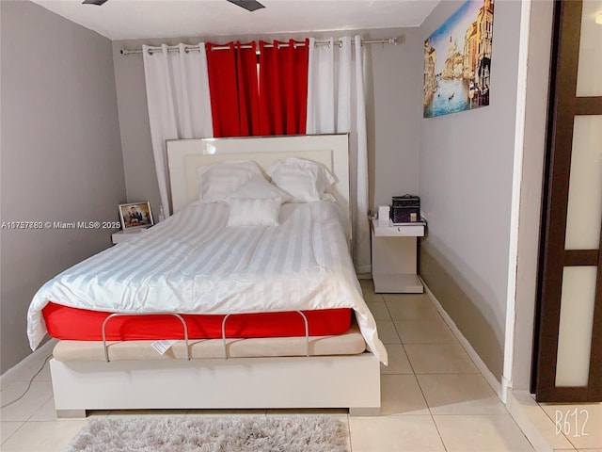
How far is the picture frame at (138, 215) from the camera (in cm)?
414.5
